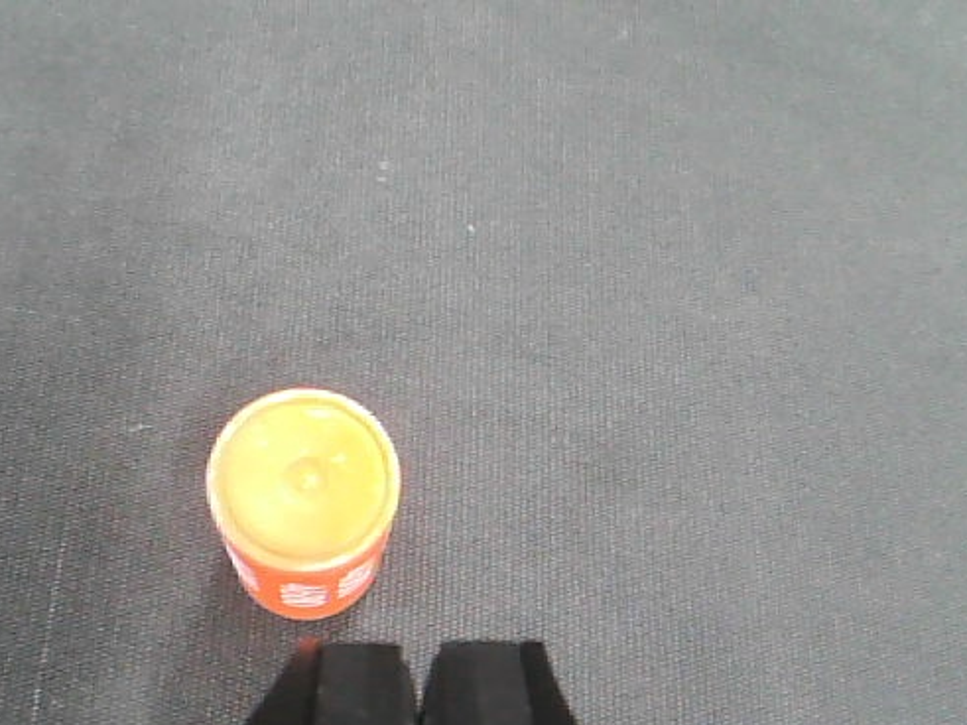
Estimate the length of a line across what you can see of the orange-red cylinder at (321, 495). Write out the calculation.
Actual size ≈ 4.4 cm
Endpoints: (223, 540), (397, 461)
Size in pixels = √((397 - 223)² + (540 - 461)²) = 191 px
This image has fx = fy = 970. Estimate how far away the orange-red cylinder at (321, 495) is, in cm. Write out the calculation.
Depth = focal length · actual size / size in pixels = 970 · 4.4 / 191 = 22.3 cm
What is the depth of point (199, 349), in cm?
32.0
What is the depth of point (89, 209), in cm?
33.3
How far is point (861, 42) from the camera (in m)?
0.374
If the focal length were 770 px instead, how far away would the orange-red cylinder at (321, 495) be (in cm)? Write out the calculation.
Depth = focal length · actual size / size in pixels = 770 · 4.4 / 191 = 17.7 cm
